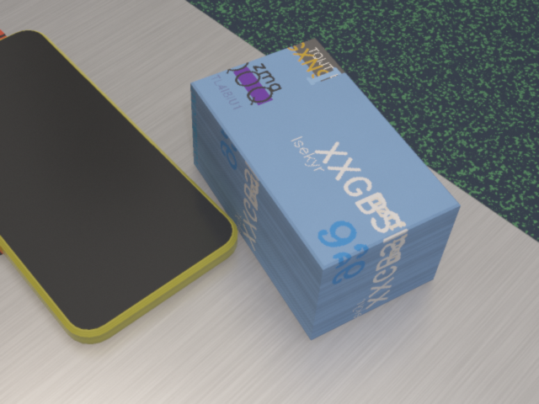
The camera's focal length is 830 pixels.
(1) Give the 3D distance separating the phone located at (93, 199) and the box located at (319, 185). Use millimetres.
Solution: about 92 millimetres
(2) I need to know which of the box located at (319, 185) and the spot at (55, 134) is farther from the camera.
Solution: the spot at (55, 134)
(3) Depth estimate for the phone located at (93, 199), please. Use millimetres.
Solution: about 314 millimetres
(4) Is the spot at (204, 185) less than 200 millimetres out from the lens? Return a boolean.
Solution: false
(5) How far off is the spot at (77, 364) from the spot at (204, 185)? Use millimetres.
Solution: about 88 millimetres
